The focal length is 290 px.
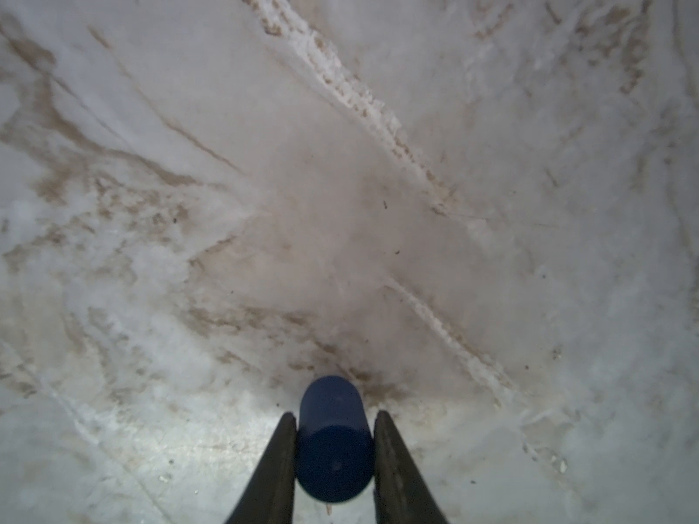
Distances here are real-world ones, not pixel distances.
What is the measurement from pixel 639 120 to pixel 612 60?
0.024 metres

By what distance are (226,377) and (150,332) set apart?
0.030 metres

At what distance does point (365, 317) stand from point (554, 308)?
0.075 meters

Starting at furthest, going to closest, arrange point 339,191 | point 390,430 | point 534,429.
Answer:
point 534,429
point 339,191
point 390,430

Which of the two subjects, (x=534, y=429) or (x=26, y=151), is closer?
(x=26, y=151)

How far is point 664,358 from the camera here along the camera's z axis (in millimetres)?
130

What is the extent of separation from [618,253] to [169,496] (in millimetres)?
193

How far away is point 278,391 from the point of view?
0.354ft

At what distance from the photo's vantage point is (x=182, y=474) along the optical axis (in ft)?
0.347

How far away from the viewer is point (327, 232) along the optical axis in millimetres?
105

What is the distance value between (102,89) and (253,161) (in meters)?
0.051

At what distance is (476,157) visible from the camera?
0.361ft

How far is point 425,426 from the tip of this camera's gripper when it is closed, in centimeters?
4.3

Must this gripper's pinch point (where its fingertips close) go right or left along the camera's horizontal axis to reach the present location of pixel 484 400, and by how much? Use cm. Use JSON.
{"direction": "right", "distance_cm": 5.9}

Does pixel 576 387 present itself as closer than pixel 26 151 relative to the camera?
No

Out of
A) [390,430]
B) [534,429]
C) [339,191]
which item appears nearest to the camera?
[390,430]

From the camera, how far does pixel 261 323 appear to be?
0.105m

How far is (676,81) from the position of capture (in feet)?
0.389

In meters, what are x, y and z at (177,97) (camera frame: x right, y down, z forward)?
(-0.057, -0.051, 0.094)

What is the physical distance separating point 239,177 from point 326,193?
0.030 metres

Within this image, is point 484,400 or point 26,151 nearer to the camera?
point 26,151

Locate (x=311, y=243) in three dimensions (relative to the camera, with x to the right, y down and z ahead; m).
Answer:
(-0.014, -0.006, 0.105)

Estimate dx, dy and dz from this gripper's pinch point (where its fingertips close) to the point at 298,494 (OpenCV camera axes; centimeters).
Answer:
(-1.4, 3.4, 1.8)

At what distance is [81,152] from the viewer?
9.1cm

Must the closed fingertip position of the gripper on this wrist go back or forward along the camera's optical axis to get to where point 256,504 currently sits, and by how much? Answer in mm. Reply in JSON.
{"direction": "back", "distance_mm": 34}

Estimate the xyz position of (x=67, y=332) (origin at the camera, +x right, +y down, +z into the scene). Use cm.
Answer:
(-9.6, 2.2, 9.6)

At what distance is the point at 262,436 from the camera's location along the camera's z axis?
10.9 centimetres
